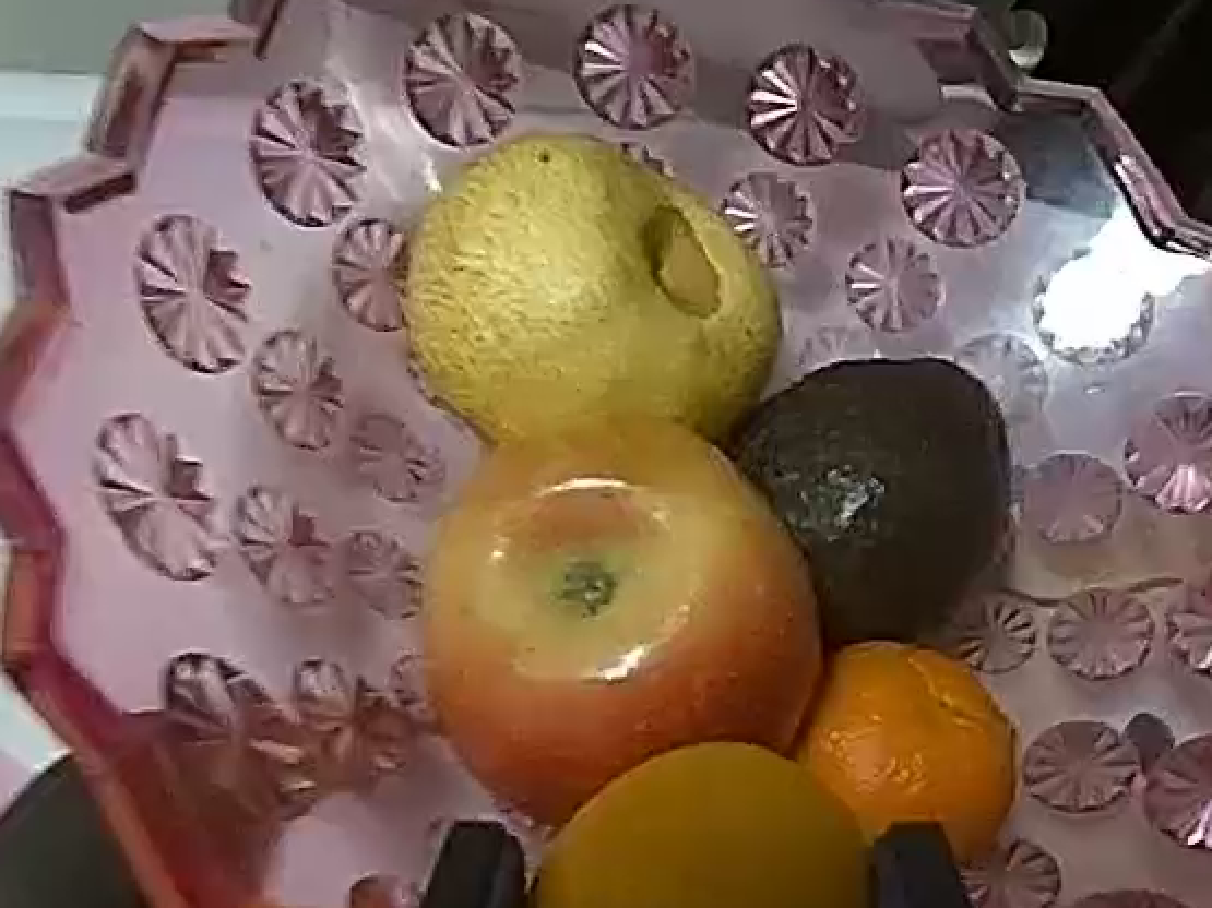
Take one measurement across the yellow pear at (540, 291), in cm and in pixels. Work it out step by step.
Actual span: about 7.0 cm
Opposite edges: (403, 294), (772, 286)
Apparent span = sqrt((772 - 403)^2 + (294 - 286)^2) = 369 px
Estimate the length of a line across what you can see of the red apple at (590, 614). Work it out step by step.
Actual span: about 6.2 cm
Opposite edges: (422, 674), (793, 543)
Apparent span = sqrt((793 - 422)^2 + (674 - 543)^2) = 393 px
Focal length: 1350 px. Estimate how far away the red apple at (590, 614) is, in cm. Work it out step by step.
Distance = focal length * actual span / apparent span = 1350 * 6.2 / 393 = 21.3 cm
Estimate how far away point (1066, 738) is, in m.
0.269
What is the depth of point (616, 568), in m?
0.203
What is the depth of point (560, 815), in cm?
21.0
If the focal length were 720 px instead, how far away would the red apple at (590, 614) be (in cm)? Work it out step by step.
Distance = focal length * actual span / apparent span = 720 * 6.2 / 393 = 11.4 cm
